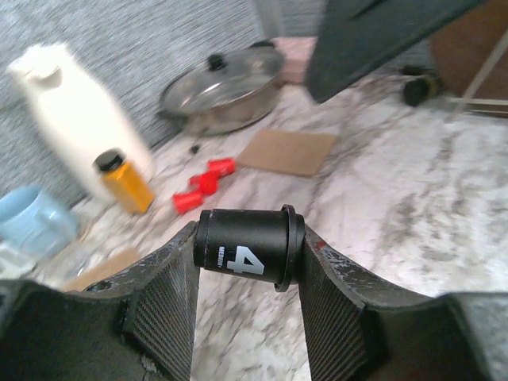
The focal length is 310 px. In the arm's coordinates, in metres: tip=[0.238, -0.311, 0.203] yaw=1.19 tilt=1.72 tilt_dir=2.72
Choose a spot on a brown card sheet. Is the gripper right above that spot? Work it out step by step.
Brown card sheet: at (290, 152)
Where the gripper would land: (304, 373)
Error right in the picture ≈ 0.018 m (as if seen from straight overhead; perspective puts the point's pixel left of the landing spot)
Error up in the picture ≈ 0.325 m
Picture right, in the arm's axes = (cos(yaw), sin(yaw)) = (cos(1.19), sin(1.19)) = (0.372, 0.928)
Picture up, in the arm's axes = (-sin(yaw), cos(yaw)) = (-0.928, 0.372)
Move = error right · picture right + error up · picture up = 0.018 · (0.372, 0.928) + 0.325 · (-0.928, 0.372) = (-0.295, 0.138) m
New position = tip + move = (0.238, -0.311) + (-0.295, 0.138) = (-0.057, -0.173) m
Length of the move = √((-0.295)² + 0.138²) = 0.326 m
Lined up (within 0.02 m)? 0.326 ≥ 0.02, so no
